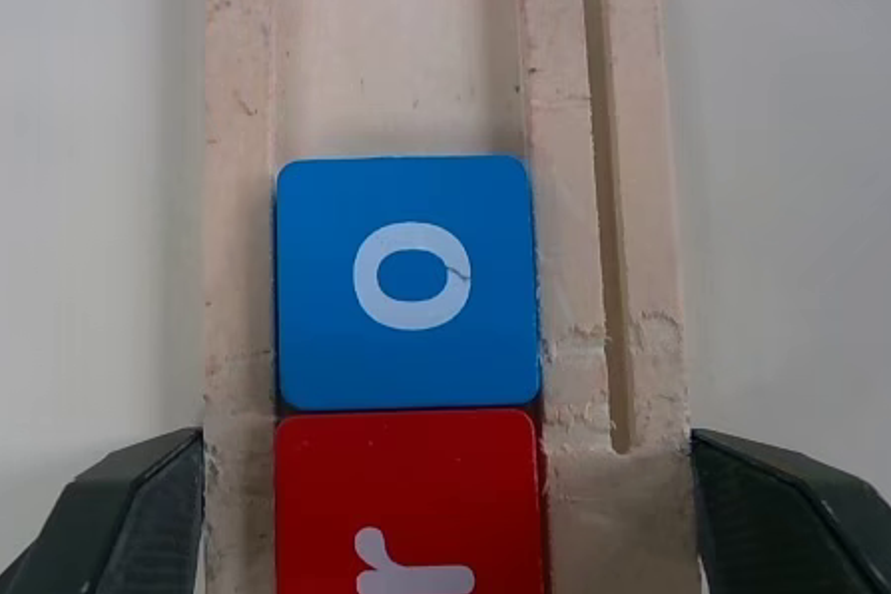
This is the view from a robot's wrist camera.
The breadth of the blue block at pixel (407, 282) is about 0.032 metres.
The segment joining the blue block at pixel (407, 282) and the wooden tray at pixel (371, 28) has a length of 0.040 metres.
